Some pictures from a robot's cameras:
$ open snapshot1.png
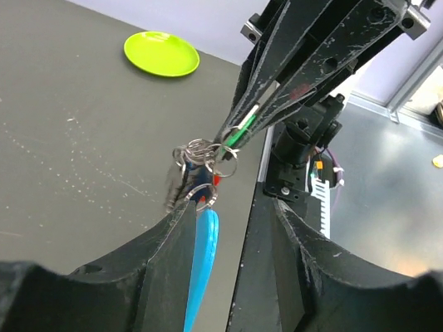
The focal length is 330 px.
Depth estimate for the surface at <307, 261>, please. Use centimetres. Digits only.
8.0
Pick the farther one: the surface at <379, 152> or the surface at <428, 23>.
surface at <379, 152>
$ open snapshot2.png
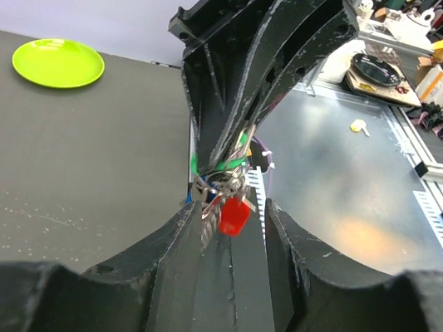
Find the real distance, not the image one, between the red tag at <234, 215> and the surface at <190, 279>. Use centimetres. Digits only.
8.5
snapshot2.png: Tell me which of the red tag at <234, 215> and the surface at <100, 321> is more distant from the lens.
red tag at <234, 215>
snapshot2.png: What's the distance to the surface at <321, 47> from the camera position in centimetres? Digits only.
18.3
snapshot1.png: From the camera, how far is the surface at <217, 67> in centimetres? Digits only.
71.5
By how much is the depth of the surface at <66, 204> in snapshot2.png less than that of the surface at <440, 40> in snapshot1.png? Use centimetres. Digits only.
22.6
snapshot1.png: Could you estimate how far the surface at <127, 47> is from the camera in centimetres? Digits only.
65.0
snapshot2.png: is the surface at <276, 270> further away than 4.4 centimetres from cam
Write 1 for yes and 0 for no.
1
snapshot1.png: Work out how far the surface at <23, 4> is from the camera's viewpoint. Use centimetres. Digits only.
67.4
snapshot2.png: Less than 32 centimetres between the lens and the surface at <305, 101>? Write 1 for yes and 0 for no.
0
